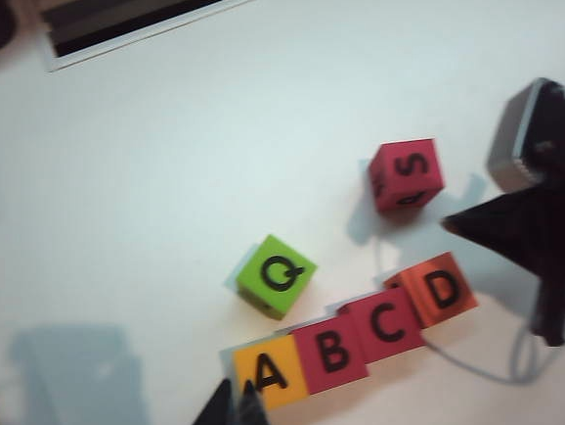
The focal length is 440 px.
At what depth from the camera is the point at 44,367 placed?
0.383 m

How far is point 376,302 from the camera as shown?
14.49 inches

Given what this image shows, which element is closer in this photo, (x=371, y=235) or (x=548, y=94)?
(x=548, y=94)

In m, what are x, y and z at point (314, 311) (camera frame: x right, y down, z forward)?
(0.030, 0.093, 0.412)

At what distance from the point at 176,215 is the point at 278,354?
17.1 cm

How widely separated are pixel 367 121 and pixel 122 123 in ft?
0.844

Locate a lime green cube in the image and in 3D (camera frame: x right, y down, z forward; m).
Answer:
(276, 275), at (-0.005, 0.053, 0.371)

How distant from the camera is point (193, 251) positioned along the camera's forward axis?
42.4 centimetres

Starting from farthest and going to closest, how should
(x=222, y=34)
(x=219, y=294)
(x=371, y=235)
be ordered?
(x=222, y=34), (x=371, y=235), (x=219, y=294)

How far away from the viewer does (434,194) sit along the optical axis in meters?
0.418

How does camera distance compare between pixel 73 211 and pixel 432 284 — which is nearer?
pixel 432 284

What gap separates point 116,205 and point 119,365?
15.0cm

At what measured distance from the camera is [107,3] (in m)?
0.511

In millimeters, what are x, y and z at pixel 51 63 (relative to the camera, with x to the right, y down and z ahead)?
(-249, -161, 482)

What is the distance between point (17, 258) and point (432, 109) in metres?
0.445

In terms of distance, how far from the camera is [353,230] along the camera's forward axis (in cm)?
43.9

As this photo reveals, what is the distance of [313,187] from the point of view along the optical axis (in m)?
0.452

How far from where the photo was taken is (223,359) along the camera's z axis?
0.394 metres
